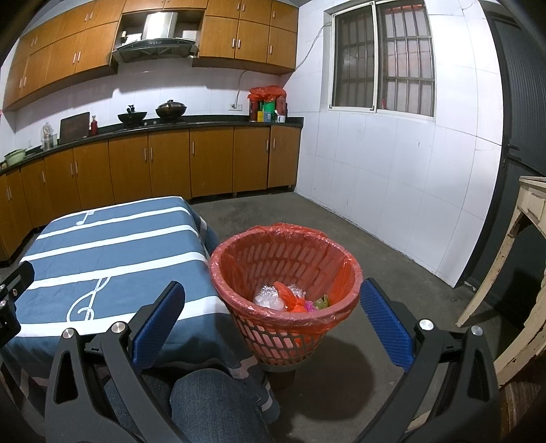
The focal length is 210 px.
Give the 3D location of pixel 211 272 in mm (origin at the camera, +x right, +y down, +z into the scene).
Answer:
(-103, 85, 339)

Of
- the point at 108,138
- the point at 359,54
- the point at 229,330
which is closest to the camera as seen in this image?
the point at 229,330

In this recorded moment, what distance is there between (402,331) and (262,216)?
1728 millimetres

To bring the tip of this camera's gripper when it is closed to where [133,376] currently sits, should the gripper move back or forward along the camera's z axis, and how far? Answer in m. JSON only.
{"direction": "back", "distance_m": 0.088}

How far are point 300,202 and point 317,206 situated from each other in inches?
7.09

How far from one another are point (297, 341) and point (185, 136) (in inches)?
71.56

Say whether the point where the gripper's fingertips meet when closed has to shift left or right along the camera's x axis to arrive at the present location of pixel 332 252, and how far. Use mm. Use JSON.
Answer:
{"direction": "right", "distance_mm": 134}

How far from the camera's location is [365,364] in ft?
2.026

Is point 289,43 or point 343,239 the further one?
point 289,43

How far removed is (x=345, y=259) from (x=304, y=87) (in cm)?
218.4

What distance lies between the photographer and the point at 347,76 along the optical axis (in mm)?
1653

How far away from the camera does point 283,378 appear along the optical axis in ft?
1.829

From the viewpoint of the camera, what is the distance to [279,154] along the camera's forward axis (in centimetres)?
214.7

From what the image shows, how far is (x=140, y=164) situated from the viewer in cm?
152.1

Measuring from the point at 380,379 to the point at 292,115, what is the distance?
247.6 centimetres

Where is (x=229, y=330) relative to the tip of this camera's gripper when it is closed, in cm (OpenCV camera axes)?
(-6.5, 12.3, 14.7)

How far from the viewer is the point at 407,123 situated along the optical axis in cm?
110.8

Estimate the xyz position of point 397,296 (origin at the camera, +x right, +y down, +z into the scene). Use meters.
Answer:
(0.675, 0.407, 0.945)

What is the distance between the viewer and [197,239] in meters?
0.463

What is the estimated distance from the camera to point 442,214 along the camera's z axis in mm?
1007

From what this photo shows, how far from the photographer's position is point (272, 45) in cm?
172.0

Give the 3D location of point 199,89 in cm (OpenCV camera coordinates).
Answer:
(-82.5, -149.9, 192.9)

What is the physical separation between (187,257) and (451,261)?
1.448 m

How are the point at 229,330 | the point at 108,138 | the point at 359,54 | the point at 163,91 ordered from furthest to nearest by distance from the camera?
the point at 163,91 > the point at 359,54 > the point at 108,138 > the point at 229,330

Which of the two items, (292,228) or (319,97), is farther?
(319,97)

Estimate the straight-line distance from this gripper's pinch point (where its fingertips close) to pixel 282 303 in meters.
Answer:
0.304

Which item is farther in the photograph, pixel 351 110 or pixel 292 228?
pixel 351 110
